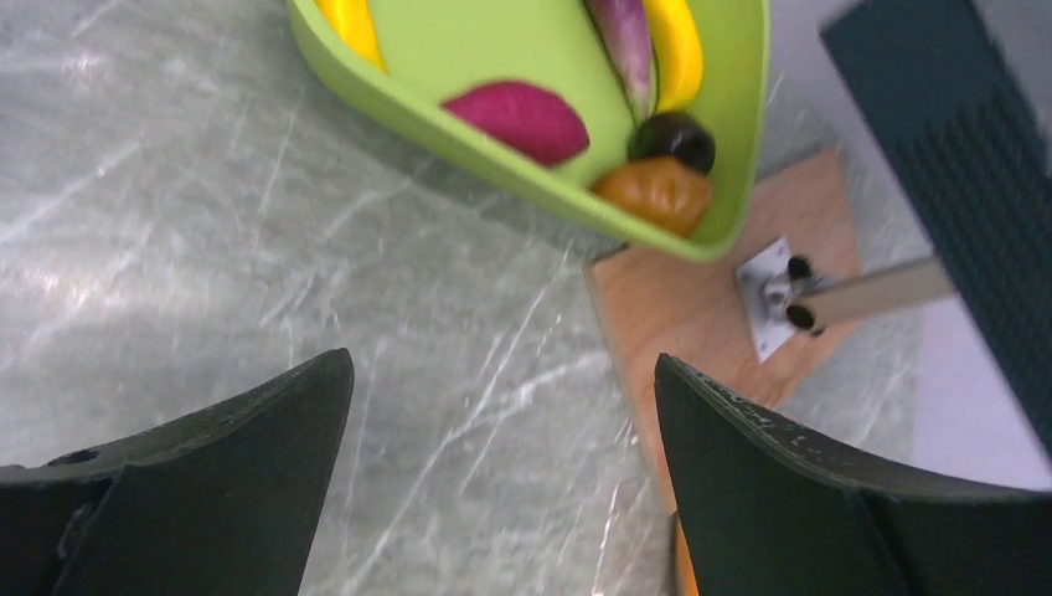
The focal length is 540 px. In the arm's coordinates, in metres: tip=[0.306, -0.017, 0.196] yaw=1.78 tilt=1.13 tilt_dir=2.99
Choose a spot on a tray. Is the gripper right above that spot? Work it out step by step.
Tray: pixel (496, 37)
Where the gripper would land: (315, 362)
Offset right in the image ~ 0.105 m
Offset up in the image ~ 0.229 m
Image right, in the arm's axes = (cos(yaw), sin(yaw)) = (cos(1.78), sin(1.78)) = (-0.208, 0.978)
Image up, in the arm's axes = (-sin(yaw), cos(yaw)) = (-0.978, -0.208)
Move = offset right * image right + offset up * image up = 0.105 * (-0.208, 0.978) + 0.229 * (-0.978, -0.208) = (-0.246, 0.055) m
New position = tip + move = (0.306, -0.017) + (-0.246, 0.055) = (0.060, 0.038) m
Length of the move = sqrt((-0.246)**2 + 0.055**2) = 0.252 m
Lined up (within 0.02 m)? 0.252 >= 0.02, so no
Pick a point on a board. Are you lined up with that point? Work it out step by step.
Board: pixel (707, 322)
Where the gripper would land: (315, 362)
Offset right in the image ~ 0.336 m
Offset up in the image ~ 0.042 m
Image right, in the arm's axes = (cos(yaw), sin(yaw)) = (cos(1.78), sin(1.78)) = (-0.208, 0.978)
Image up, in the arm's axes = (-sin(yaw), cos(yaw)) = (-0.978, -0.208)
Move = offset right * image right + offset up * image up = 0.336 * (-0.208, 0.978) + 0.042 * (-0.978, -0.208) = (-0.111, 0.320) m
New position = tip + move = (0.306, -0.017) + (-0.111, 0.320) = (0.195, 0.303) m
Length of the move = sqrt((-0.111)**2 + 0.320**2) = 0.339 m
Lined up (within 0.02 m)? 0.339 >= 0.02, so no
